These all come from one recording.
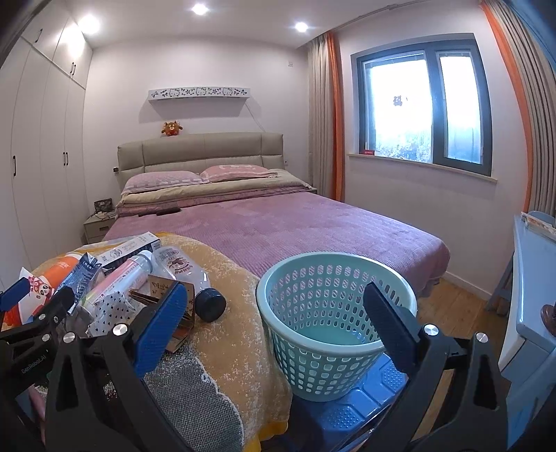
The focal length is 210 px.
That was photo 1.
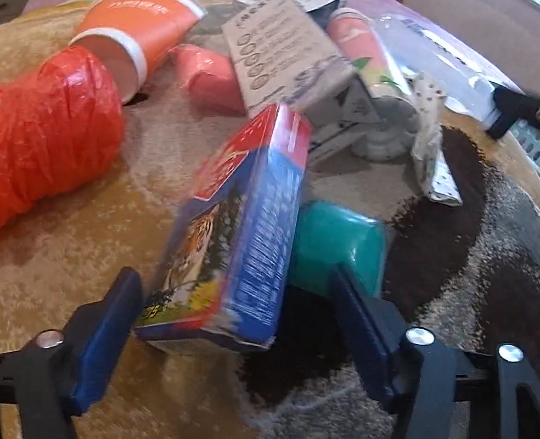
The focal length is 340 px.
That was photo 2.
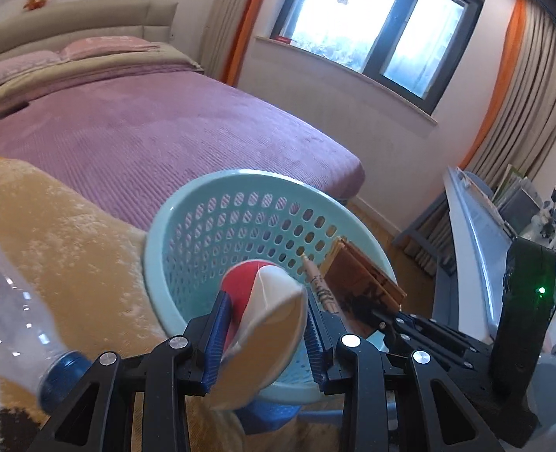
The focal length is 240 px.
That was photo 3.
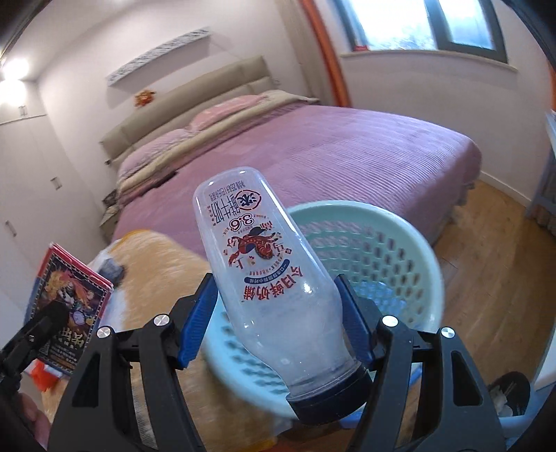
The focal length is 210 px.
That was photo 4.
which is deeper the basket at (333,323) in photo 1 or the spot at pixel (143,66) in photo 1 My answer is the spot at pixel (143,66) in photo 1.
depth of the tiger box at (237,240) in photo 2 Somewhere near 0.09 m.
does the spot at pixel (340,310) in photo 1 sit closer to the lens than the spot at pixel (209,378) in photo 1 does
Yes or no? no
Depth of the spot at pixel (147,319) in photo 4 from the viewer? Roughly 0.21 m from the viewpoint.
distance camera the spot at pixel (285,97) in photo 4 It's roughly 1.55 m from the lens.
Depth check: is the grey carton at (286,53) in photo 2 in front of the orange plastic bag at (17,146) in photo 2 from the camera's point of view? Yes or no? no
